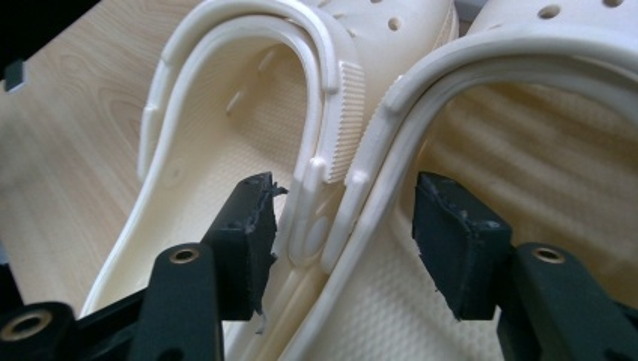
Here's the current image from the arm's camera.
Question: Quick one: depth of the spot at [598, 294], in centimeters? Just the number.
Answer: 5.6

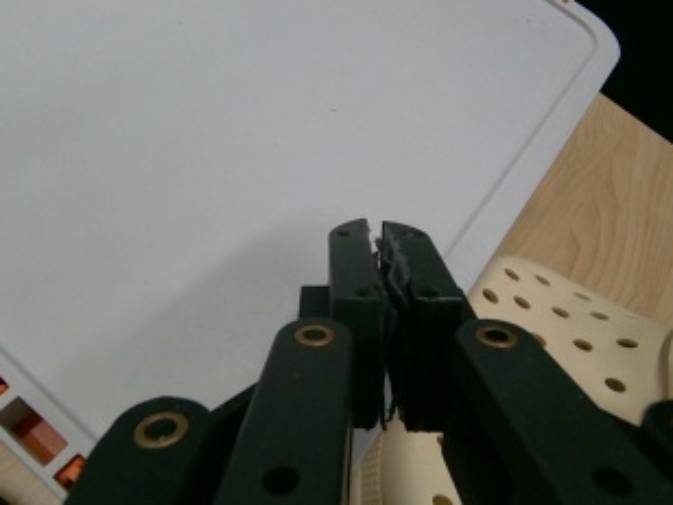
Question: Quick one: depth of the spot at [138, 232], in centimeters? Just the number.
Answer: 10.6

